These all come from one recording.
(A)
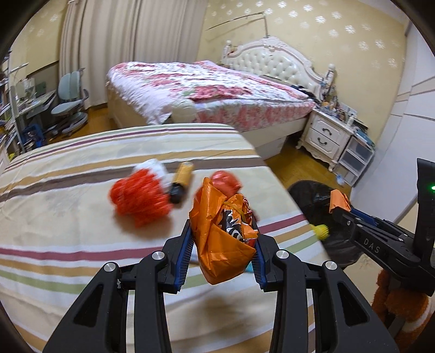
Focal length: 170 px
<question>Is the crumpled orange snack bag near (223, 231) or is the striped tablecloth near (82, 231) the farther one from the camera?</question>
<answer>striped tablecloth</answer>
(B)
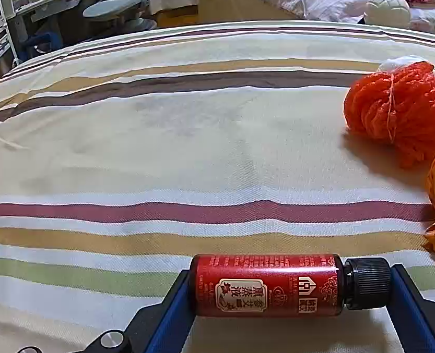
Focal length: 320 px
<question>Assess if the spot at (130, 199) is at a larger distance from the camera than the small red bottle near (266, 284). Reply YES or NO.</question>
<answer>YES</answer>
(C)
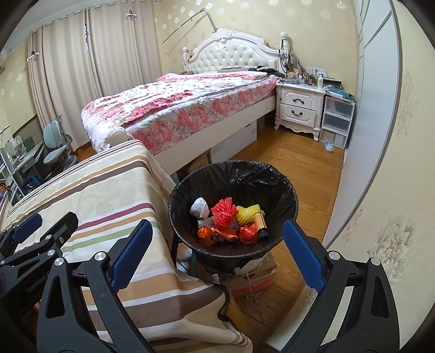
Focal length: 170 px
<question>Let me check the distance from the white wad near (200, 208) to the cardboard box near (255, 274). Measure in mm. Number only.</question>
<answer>286</answer>
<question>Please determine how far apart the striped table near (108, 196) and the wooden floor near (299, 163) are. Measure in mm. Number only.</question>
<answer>1365</answer>
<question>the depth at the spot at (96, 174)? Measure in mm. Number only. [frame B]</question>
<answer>198</answer>
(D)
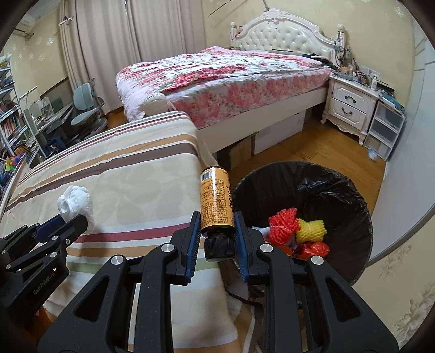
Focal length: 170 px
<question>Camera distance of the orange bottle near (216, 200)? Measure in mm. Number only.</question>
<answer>113</answer>
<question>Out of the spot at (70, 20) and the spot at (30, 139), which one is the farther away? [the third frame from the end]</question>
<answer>spot at (70, 20)</answer>
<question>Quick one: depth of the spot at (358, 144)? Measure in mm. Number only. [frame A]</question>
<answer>1295</answer>
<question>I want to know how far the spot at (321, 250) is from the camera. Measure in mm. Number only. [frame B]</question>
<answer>136</answer>
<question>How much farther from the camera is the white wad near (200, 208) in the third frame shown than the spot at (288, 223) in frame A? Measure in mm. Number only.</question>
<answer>163</answer>
